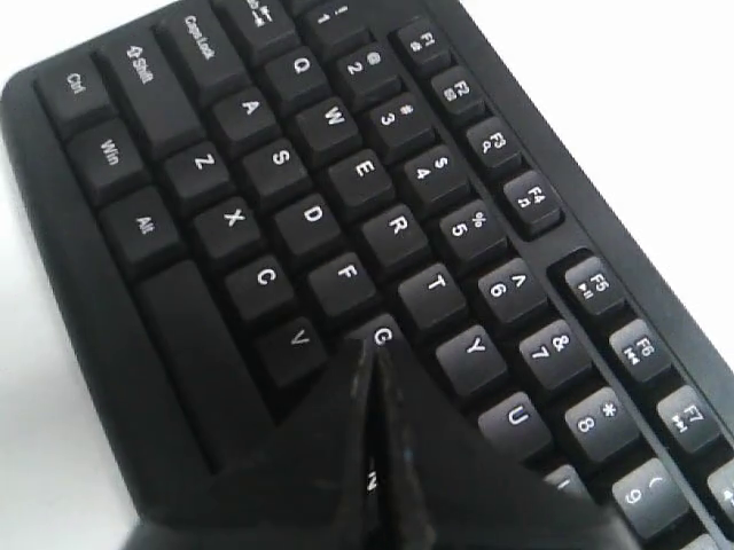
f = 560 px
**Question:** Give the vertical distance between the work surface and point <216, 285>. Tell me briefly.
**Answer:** Its height is 1.6 cm.

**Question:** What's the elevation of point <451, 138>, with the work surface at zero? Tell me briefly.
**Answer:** Its height is 1.9 cm.

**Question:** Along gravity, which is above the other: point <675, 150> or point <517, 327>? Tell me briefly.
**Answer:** It's point <517, 327>.

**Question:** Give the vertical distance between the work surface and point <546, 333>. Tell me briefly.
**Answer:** It's 2.3 cm up.

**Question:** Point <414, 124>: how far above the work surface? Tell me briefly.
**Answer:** It's 2.2 cm up.

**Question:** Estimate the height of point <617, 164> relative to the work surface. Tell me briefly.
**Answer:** It's 0.0 cm up.

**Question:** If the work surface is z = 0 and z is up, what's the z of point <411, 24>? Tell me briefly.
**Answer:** Its height is 2.1 cm.

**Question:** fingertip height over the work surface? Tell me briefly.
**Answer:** The drop is 3.8 cm.

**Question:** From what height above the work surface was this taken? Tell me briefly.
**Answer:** It's 16.2 cm up.

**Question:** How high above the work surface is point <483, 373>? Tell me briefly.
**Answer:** It's 2.2 cm up.

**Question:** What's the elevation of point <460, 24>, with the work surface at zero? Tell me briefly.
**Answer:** It's 2.0 cm up.

